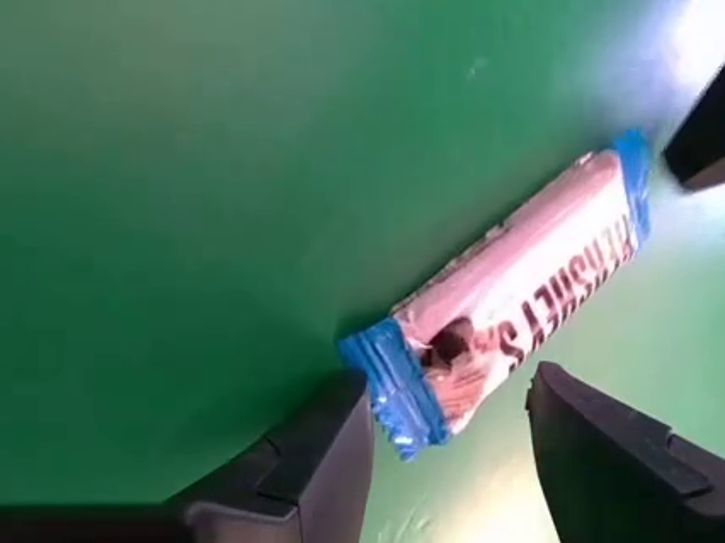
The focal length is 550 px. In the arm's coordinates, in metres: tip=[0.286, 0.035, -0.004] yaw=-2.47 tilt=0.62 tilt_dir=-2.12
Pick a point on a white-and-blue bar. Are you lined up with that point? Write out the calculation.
White-and-blue bar: pixel (513, 303)
Spot straight below the gripper: (455, 387)
Gap right in the image ~ 0.011 m
Gap up in the image ~ 0.017 m
Image right, in the arm's axes = (cos(yaw), sin(yaw)) = (cos(-2.47), sin(-2.47)) = (-0.783, -0.622)
Image up, in the arm's axes = (-sin(yaw), cos(yaw)) = (0.622, -0.783)
Move = gap right * image right + gap up * image up = 0.011 * (-0.783, -0.622) + 0.017 * (0.622, -0.783) = (0.002, -0.020) m
Goal = tip + move = (0.286, 0.035) + (0.002, -0.020) = (0.288, 0.015) m
Length of the move = sqrt(0.002**2 + (-0.020)**2) = 0.02010 m
Lined up (within 0.02 m)? 0.02010 >= 0.02, so no
